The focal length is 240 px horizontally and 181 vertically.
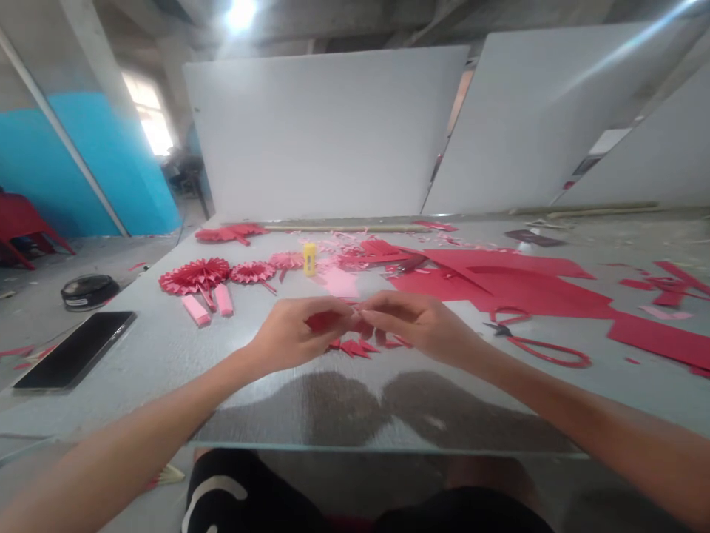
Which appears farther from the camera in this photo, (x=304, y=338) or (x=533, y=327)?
(x=533, y=327)

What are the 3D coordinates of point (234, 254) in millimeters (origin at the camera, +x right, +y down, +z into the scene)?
(-326, -46, 591)

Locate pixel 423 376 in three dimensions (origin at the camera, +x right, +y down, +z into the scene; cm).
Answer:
(8.0, 18.2, 33.2)

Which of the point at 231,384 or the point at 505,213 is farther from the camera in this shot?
the point at 505,213

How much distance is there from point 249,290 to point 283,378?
0.780 ft

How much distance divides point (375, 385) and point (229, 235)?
67.0 cm

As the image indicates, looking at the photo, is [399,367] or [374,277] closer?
[399,367]

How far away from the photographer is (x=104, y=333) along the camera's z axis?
12.69 inches

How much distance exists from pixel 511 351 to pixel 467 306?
0.110 meters

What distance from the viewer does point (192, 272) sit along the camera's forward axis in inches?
17.15

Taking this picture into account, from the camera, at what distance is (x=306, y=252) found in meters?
0.484

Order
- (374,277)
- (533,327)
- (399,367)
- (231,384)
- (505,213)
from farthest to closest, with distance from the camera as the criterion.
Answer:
(505,213), (374,277), (533,327), (399,367), (231,384)

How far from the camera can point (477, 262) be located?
653 mm

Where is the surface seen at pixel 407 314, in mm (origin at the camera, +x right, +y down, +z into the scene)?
(55, 71, 291)

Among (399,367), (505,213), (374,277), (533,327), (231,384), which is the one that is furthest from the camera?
(505,213)

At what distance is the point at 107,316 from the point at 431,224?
99.5 centimetres

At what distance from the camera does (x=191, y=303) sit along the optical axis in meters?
0.365

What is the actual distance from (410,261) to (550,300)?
0.247 metres

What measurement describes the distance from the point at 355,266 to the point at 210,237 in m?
0.483

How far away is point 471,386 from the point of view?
0.330 m

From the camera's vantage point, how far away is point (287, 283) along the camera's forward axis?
49.0cm

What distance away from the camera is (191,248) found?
60.6 centimetres

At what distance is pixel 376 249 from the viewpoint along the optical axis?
2.254ft
